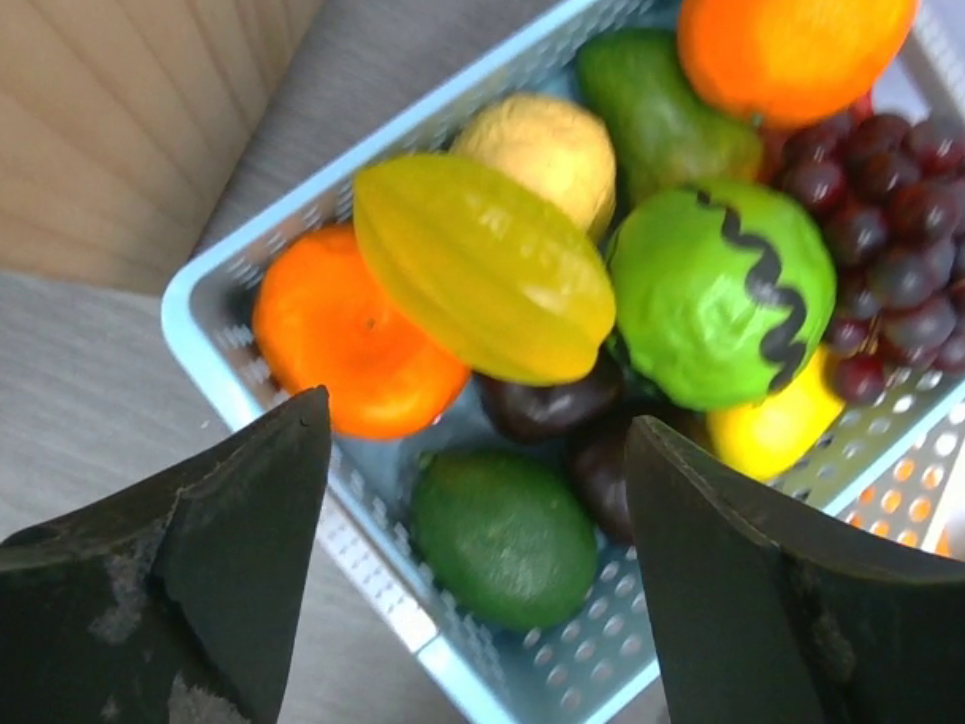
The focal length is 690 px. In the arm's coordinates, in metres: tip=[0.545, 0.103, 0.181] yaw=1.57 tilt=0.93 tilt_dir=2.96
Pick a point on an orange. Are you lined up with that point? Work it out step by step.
Orange: pixel (793, 27)
Spot straight below the gripper: (409, 399)
Gap right in the picture ≈ 0.116 m
Gap up in the picture ≈ 0.122 m
Picture right, in the arm's axes = (cos(yaw), sin(yaw)) = (cos(1.57), sin(1.57)) = (0.001, 1.000)
Picture up, in the arm's axes = (-sin(yaw), cos(yaw)) = (-1.000, 0.001)
Move = gap right * picture right + gap up * picture up = 0.116 * (0.001, 1.000) + 0.122 * (-1.000, 0.001) = (-0.122, 0.116) m
Target = tip + move = (0.545, 0.103) + (-0.122, 0.116) = (0.423, 0.219) m
Distance to move = sqrt((-0.122)^2 + 0.116^2) = 0.168 m
Lined up (within 0.02 m)? 0.168 >= 0.02, so no
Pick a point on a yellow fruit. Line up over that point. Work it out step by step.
Yellow fruit: pixel (531, 137)
Spot straight below the gripper: (409, 399)
Gap right in the picture ≈ 0.041 m
Gap up in the picture ≈ 0.094 m
Picture right, in the arm's axes = (cos(yaw), sin(yaw)) = (cos(1.57), sin(1.57)) = (0.001, 1.000)
Picture up, in the arm's axes = (-sin(yaw), cos(yaw)) = (-1.000, 0.001)
Move = gap right * picture right + gap up * picture up = 0.041 * (0.001, 1.000) + 0.094 * (-1.000, 0.001) = (-0.094, 0.041) m
Target = tip + move = (0.545, 0.103) + (-0.094, 0.041) = (0.451, 0.144) m
Distance to move = sqrt((-0.094)^2 + 0.041^2) = 0.103 m
Lined up to begin with (within 0.02 m)? 0.103 >= 0.02, so no
